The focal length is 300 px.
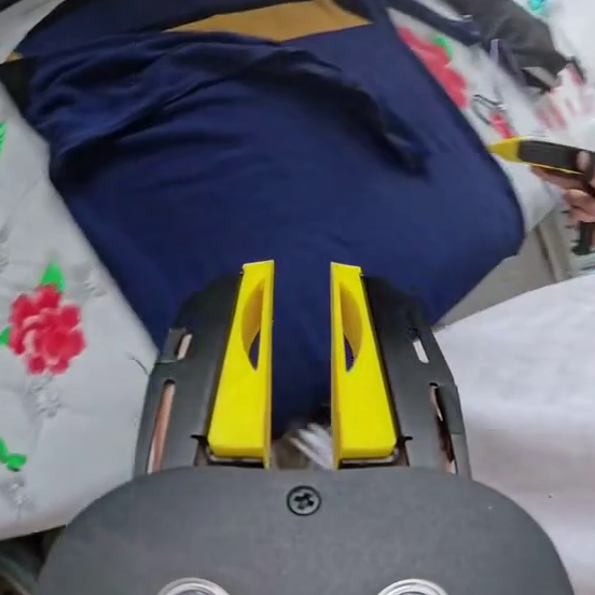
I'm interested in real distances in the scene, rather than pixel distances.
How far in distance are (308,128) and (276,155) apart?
0.051 meters

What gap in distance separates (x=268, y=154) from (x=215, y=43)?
0.155 meters

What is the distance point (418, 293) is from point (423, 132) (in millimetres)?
212

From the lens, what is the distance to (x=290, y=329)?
0.253m

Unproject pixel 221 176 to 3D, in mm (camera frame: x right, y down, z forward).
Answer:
(-67, -104, 246)

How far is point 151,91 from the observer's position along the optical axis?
0.742 ft

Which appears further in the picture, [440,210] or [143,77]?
[440,210]

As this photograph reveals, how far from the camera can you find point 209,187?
243 mm

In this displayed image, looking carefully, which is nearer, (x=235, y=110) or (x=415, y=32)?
(x=235, y=110)

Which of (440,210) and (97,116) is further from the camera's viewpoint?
(440,210)

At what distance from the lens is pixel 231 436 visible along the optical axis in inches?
2.61

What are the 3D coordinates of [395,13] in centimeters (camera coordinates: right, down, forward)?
(17.1, -49.9, 36.9)

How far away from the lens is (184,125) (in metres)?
0.234

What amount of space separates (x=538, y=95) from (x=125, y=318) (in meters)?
1.013

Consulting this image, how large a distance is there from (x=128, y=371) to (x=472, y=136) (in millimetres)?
517

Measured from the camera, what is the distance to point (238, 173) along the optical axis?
25.1 centimetres

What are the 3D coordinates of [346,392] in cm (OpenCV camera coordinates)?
(1.2, 2.4, 7.5)

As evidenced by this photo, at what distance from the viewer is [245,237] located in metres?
0.250

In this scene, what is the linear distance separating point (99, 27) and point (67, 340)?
0.332 m

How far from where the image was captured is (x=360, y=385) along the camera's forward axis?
7.6 cm

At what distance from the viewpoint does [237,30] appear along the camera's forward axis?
26.3 cm
